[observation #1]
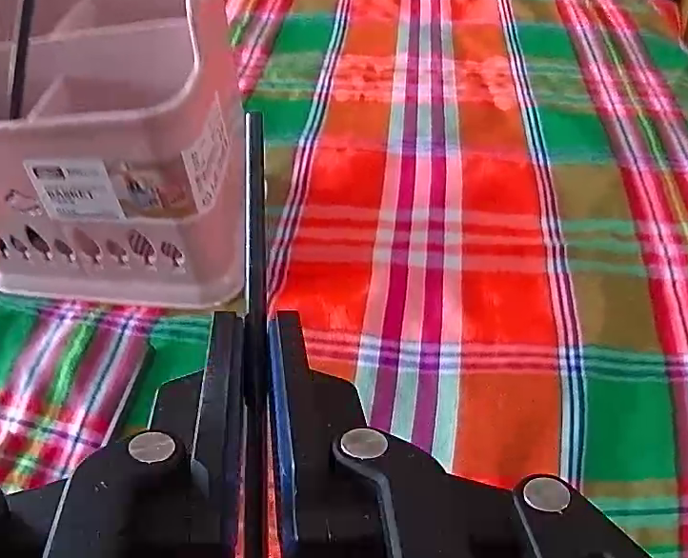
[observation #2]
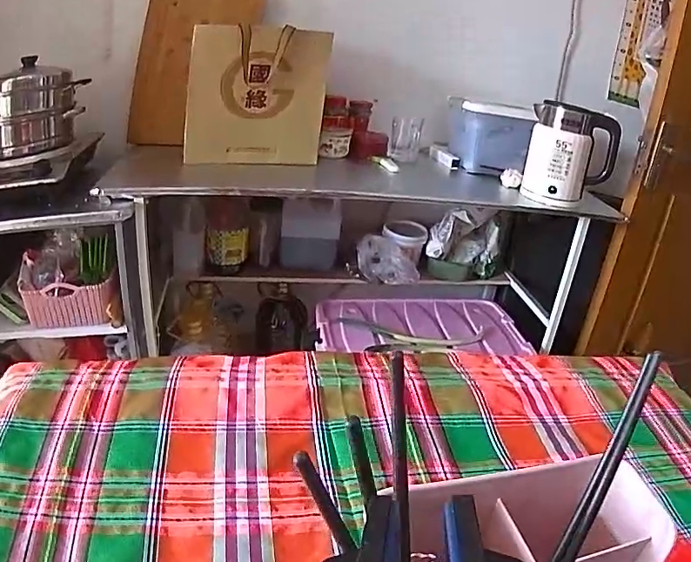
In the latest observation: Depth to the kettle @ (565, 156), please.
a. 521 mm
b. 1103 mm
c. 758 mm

b

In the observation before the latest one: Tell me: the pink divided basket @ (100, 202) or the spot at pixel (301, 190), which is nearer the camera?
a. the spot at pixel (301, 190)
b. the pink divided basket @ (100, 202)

b

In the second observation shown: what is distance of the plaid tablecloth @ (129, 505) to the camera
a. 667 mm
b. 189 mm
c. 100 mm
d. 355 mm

d

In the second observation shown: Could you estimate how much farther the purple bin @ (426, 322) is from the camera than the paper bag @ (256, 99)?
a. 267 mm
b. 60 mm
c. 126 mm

a

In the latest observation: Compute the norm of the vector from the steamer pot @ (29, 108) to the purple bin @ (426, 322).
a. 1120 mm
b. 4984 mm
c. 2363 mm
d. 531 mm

a

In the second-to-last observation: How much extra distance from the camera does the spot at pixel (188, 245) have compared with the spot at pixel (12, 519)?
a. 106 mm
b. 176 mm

b

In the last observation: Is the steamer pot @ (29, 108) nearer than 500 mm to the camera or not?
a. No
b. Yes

a

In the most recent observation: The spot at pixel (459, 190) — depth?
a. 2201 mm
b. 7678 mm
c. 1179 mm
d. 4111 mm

c

